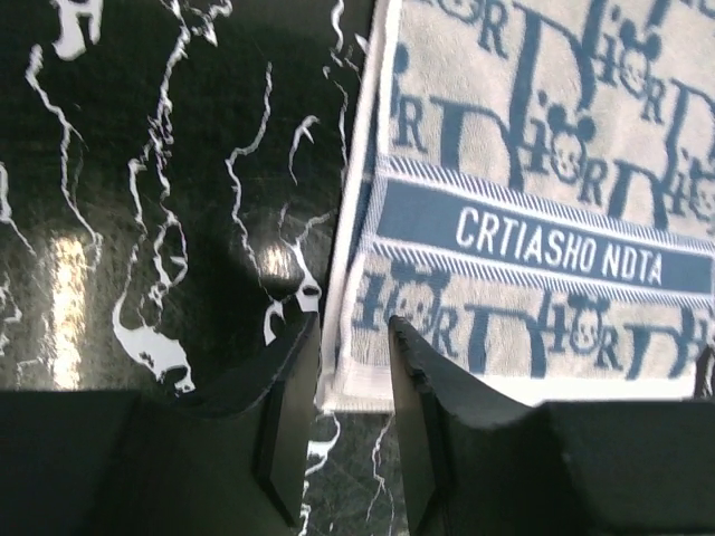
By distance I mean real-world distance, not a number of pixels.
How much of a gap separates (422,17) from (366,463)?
198 mm

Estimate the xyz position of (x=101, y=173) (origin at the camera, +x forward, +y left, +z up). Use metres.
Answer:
(0.150, 0.090, 0.034)

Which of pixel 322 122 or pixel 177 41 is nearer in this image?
pixel 177 41

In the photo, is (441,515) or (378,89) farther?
(378,89)

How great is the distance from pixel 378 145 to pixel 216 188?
67 mm

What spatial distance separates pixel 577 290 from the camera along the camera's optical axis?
229mm

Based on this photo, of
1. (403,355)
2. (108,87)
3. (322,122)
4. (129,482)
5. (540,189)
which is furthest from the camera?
(540,189)

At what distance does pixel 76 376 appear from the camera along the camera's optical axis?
15.3cm

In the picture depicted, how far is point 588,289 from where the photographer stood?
23.2cm

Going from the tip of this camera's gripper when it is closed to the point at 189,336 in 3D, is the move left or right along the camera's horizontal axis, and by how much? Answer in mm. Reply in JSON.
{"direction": "left", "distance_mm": 63}

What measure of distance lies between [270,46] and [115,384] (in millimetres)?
140

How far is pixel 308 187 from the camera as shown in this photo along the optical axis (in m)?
0.178

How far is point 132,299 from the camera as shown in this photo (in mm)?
157

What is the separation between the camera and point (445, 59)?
187 millimetres

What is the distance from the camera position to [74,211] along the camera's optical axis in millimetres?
148

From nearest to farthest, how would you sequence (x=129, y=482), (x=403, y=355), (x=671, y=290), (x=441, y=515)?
1. (x=129, y=482)
2. (x=441, y=515)
3. (x=403, y=355)
4. (x=671, y=290)

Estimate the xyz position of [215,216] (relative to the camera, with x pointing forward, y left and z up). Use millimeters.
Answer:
(165, 55, 21)

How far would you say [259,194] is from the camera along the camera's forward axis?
0.171 meters

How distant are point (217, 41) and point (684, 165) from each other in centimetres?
26.0

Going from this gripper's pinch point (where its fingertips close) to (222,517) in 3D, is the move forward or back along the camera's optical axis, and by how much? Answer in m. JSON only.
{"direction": "back", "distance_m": 0.095}

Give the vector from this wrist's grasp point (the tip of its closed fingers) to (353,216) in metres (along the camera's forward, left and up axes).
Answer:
(0.032, 0.000, 0.043)

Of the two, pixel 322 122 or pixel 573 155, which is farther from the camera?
pixel 573 155

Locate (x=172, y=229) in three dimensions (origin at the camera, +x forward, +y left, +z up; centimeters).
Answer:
(16.0, 6.9, 1.6)

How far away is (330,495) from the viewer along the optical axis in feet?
0.640

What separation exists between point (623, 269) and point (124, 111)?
253 mm

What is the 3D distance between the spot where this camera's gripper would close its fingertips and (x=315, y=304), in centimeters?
3.9

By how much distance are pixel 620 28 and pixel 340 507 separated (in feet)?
0.903
